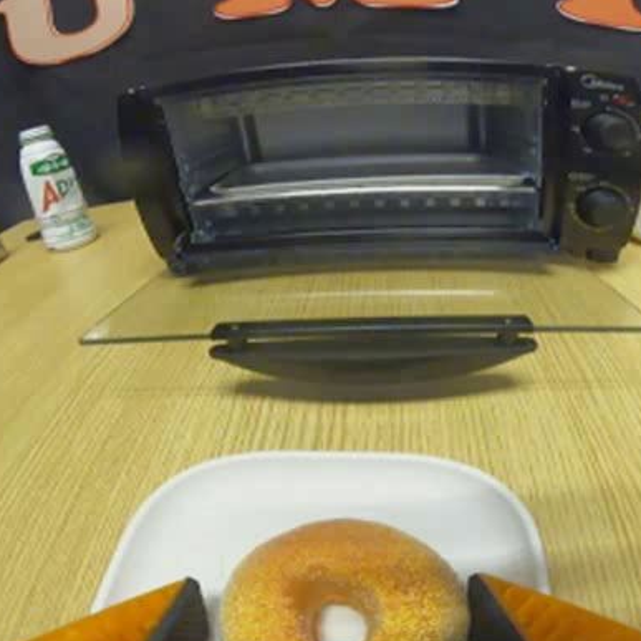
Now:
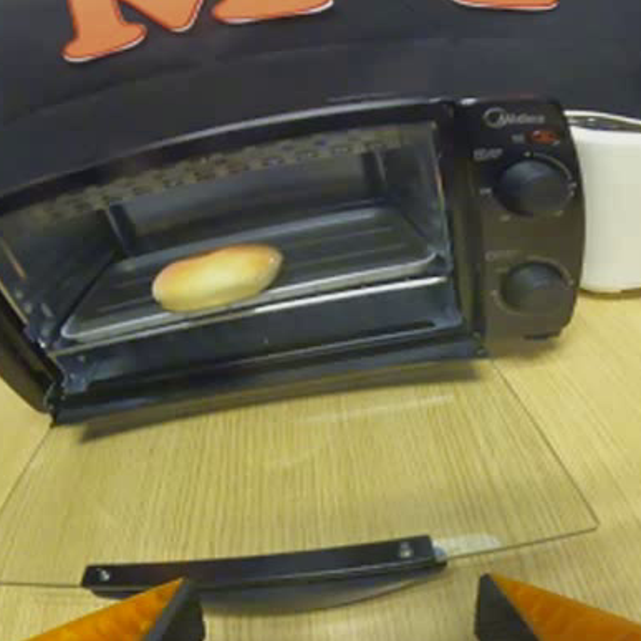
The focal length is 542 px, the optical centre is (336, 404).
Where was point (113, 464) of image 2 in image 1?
[223, 297]
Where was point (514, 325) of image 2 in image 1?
[582, 237]
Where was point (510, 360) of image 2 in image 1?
[576, 267]
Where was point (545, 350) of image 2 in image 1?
[604, 268]
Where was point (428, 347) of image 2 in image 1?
[511, 241]
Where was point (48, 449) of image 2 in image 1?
[156, 289]
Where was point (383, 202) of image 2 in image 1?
[480, 152]
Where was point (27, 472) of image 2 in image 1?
[137, 303]
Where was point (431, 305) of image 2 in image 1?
[519, 209]
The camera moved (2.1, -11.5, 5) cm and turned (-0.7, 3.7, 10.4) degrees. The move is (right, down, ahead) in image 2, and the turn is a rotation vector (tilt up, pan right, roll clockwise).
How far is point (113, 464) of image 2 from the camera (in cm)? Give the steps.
Match in image 1: (223, 297)
Lens distortion: too large to triangulate
Estimated depth ≈ 31.9 cm
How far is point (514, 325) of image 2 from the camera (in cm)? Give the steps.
Match in image 1: (582, 237)
Lens distortion: too large to triangulate
Estimated depth ≈ 29.7 cm
